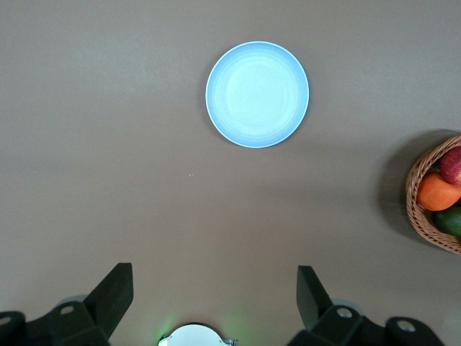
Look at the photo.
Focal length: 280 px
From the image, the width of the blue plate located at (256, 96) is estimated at 7.7 inches.
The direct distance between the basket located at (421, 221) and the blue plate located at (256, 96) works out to 16.8 inches.
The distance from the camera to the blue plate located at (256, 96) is 21.8 inches.
